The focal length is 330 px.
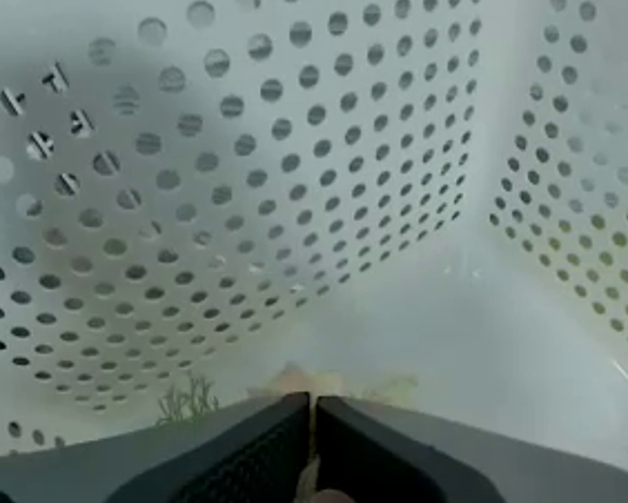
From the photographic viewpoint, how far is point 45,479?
51mm

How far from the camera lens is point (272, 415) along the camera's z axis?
0.318 feet

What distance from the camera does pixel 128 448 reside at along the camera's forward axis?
0.069 metres

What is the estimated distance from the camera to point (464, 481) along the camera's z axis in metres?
0.060

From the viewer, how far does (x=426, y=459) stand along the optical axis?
0.068m

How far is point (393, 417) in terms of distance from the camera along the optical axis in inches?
3.65

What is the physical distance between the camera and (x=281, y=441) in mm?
93

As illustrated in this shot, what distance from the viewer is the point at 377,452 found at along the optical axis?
78 millimetres

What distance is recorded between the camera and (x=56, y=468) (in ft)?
0.179
